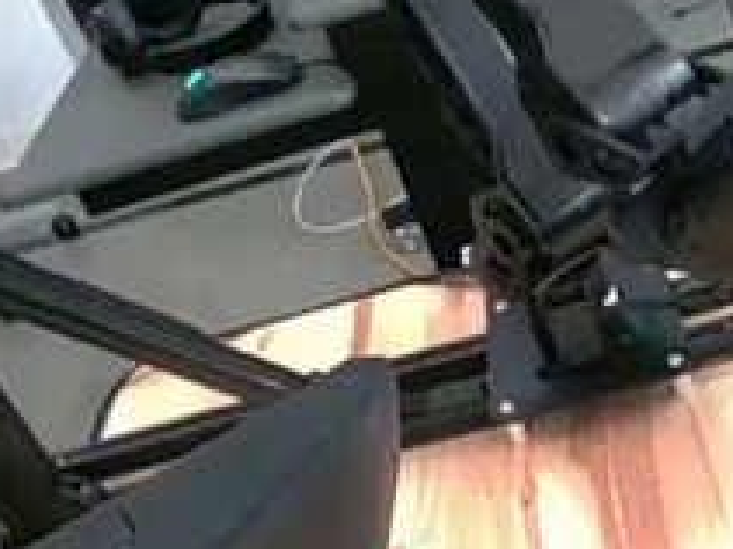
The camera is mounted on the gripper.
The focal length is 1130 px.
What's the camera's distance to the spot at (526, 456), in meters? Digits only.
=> 0.678
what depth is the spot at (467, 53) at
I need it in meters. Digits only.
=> 0.589
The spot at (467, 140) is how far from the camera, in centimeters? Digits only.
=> 61.9
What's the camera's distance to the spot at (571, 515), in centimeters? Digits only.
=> 62.5
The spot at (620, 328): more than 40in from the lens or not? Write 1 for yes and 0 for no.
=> 0
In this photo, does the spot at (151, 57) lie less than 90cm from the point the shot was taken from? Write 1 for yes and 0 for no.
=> 0
